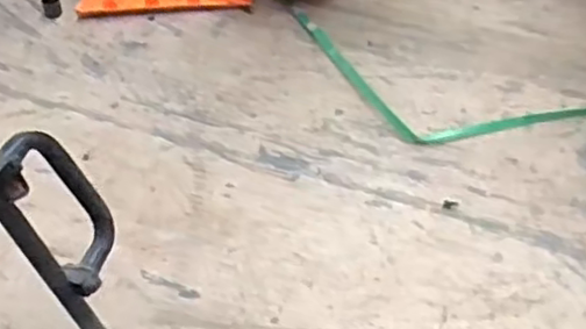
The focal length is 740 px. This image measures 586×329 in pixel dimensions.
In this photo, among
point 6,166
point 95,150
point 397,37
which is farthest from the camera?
point 397,37

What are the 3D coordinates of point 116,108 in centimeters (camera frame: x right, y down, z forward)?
(-30.3, -9.6, 127.6)

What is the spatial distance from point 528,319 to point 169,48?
78.6 cm

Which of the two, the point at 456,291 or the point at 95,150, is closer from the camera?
the point at 456,291

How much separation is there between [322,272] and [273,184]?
7.04 inches

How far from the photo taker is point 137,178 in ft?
3.853

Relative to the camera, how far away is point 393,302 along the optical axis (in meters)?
1.027

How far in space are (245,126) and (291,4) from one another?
335mm

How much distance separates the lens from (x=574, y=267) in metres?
1.073

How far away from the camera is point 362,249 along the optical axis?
3.561 feet

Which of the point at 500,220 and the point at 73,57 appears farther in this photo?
the point at 73,57

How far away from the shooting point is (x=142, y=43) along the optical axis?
1.396 meters

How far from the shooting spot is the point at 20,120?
4.225ft

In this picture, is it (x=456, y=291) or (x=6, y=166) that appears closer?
(x=6, y=166)

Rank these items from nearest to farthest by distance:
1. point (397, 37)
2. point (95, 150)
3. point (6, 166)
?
point (6, 166) → point (95, 150) → point (397, 37)

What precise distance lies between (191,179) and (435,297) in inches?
16.28

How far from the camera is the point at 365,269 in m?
1.066

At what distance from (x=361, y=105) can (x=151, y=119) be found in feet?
1.168

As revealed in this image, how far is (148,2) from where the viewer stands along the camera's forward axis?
1.453 metres

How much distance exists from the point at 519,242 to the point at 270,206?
14.39 inches

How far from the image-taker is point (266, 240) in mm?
1080

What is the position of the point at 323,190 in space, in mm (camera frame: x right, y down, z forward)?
(47, 40, 1154)

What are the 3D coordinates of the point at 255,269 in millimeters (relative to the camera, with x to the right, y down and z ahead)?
(-54, 149, 1053)
